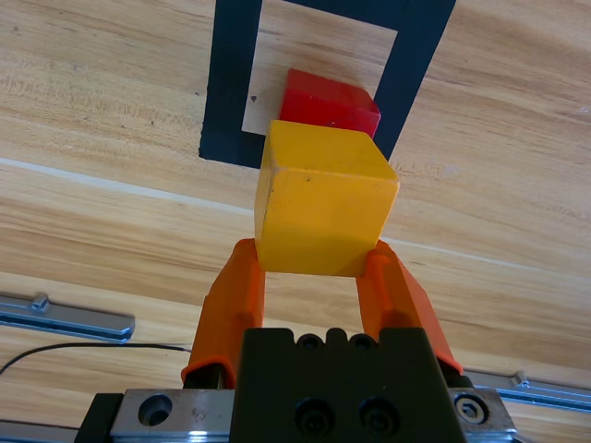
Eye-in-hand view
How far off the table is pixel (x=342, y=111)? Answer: Around 0.040 meters.
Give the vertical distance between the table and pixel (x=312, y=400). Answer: Around 0.149 meters.
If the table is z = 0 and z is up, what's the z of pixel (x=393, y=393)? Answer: Around 0.147 meters.
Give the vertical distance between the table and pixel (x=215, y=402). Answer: Around 0.144 meters.
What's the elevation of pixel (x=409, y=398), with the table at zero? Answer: Around 0.148 meters.
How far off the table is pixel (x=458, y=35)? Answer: Around 0.000 meters.
